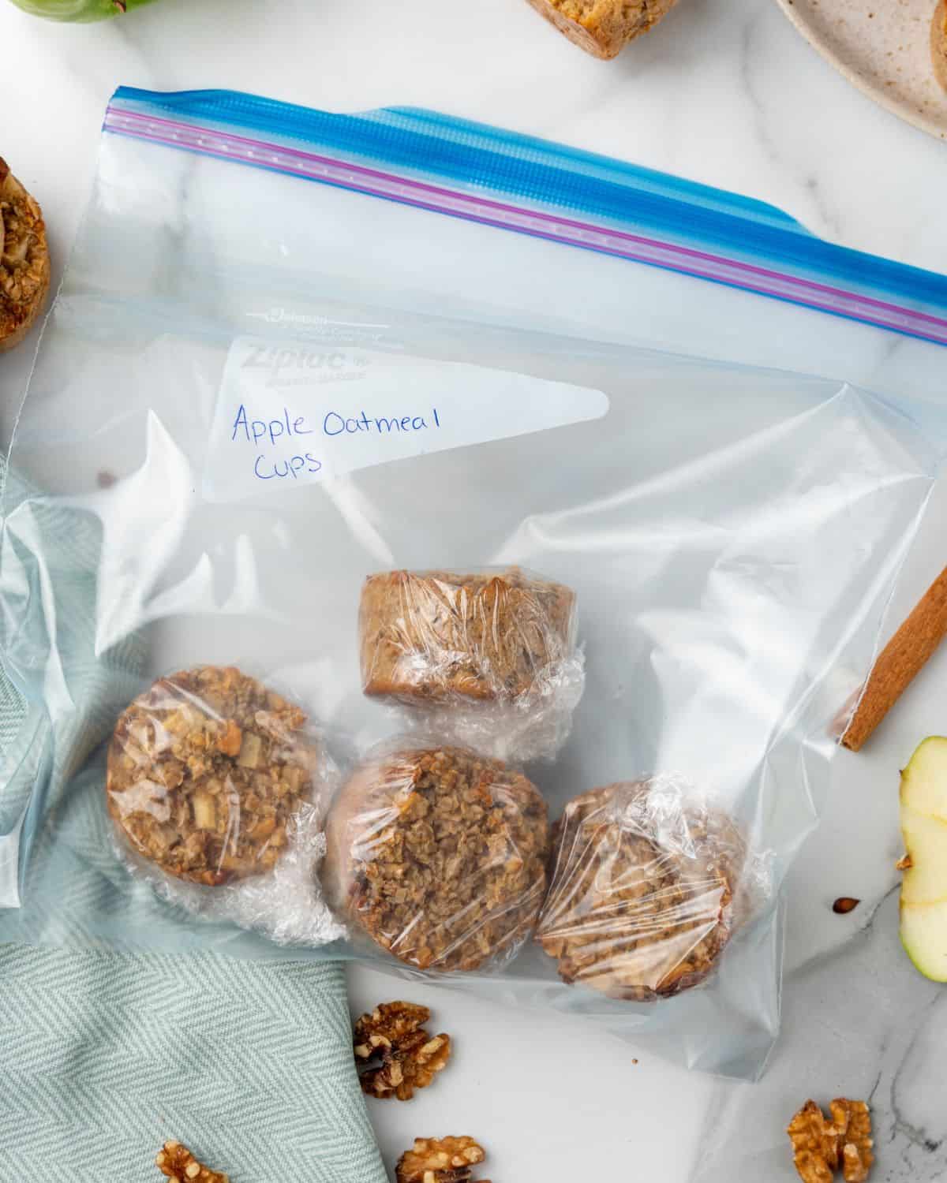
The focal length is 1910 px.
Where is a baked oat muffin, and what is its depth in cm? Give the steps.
Pixel: (439, 856)
Edge pixels: (349, 780), (529, 934)
Size in pixels = √((529 − 349)² + (934 − 780)²) = 237 px
Physical size ≈ 6.6 cm
Depth = focal length × physical size ÷ size in pixels = 1910 × 6.6 ÷ 237 = 53.2 cm
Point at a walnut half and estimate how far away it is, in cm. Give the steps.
Pixel: (398, 1050)
Edge pixels: (394, 1095), (402, 1002)
Size in pixels = √((402 − 394)² + (1095 − 1002)²) = 93 px
Physical size ≈ 2.9 cm
Depth = focal length × physical size ÷ size in pixels = 1910 × 2.9 ÷ 93 = 59.6 cm
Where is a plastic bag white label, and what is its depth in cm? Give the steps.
Pixel: (364, 412)
Edge pixels: (211, 426), (601, 394)
Size in pixels = √((601 − 211)² + (426 − 394)²) = 391 px
Physical size ≈ 11.6 cm
Depth = focal length × physical size ÷ size in pixels = 1910 × 11.6 ÷ 391 = 56.7 cm
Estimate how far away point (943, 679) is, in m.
0.603
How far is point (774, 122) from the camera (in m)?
0.607
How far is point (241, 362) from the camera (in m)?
0.564
